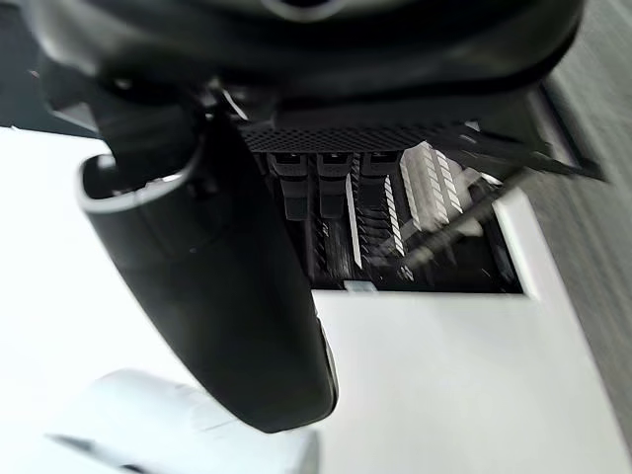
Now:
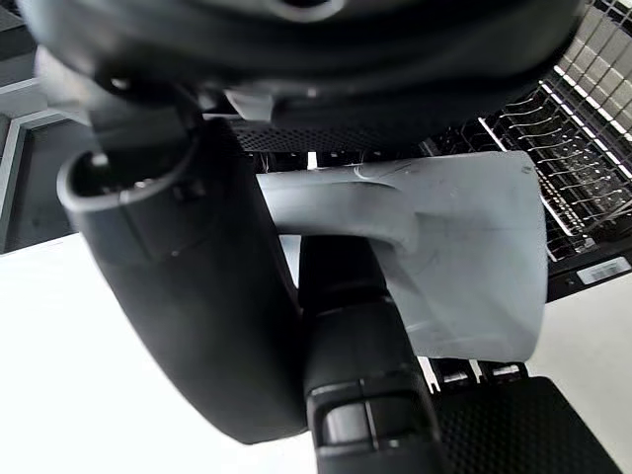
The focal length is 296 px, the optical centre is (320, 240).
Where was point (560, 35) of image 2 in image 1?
on the gripper
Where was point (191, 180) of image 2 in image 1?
on the gripper
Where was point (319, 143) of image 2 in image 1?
on the gripper
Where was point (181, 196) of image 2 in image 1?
on the gripper
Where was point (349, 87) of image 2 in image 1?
on the gripper
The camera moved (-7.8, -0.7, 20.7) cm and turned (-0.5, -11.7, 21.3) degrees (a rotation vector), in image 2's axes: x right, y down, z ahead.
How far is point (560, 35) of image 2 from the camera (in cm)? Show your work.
Same point in image 1: it moves with the camera, so can't triangulate
Depth by eye ≈ 4.5 cm
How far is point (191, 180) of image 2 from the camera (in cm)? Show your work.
Same point in image 1: it moves with the camera, so can't triangulate
Depth by eye ≈ 4.6 cm
